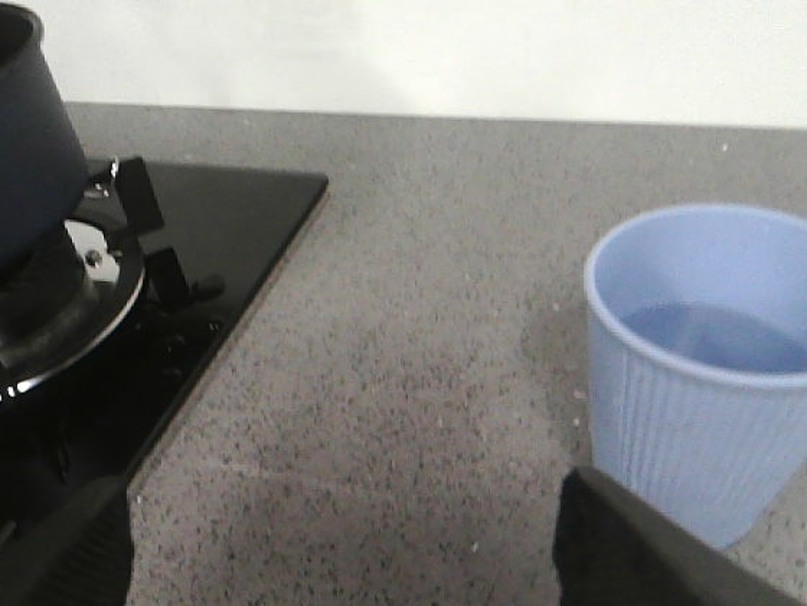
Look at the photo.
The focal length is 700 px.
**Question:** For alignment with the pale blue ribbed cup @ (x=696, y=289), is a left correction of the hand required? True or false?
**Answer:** false

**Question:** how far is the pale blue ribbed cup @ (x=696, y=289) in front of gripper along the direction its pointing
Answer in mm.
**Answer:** 130

